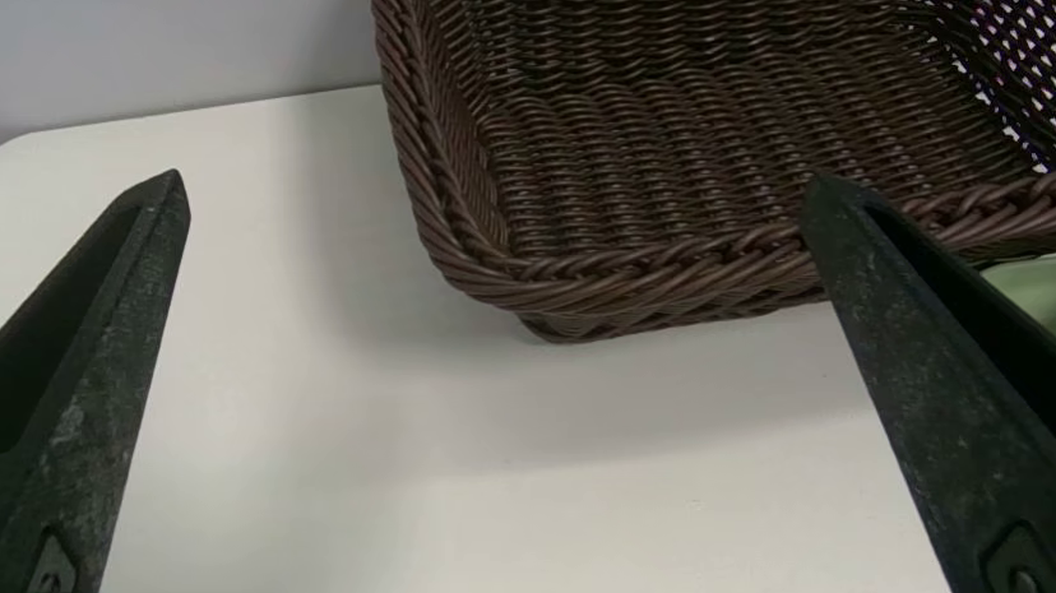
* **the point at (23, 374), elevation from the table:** 23.0 cm
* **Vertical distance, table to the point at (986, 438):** 21.8 cm
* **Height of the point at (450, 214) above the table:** 9.8 cm
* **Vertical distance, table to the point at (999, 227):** 9.6 cm
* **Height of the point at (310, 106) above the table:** 0.0 cm
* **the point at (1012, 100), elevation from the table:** 1.8 cm
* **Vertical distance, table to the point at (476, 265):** 9.8 cm
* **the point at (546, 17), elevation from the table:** 4.8 cm
